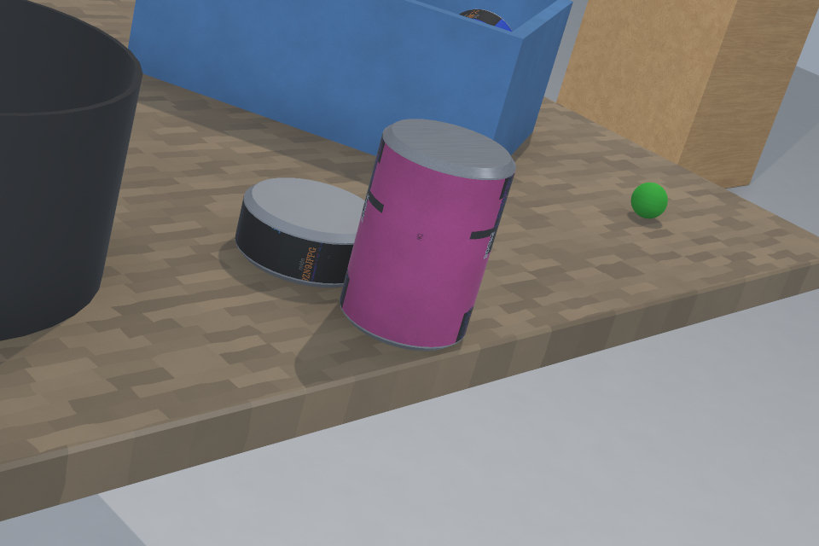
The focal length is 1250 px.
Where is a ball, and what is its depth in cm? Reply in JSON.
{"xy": [649, 200], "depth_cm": 96.6}
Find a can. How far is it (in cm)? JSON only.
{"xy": [426, 234], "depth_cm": 65.2}
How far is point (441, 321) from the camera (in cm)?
67.8
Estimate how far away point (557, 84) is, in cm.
427.6
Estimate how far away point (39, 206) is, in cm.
56.7
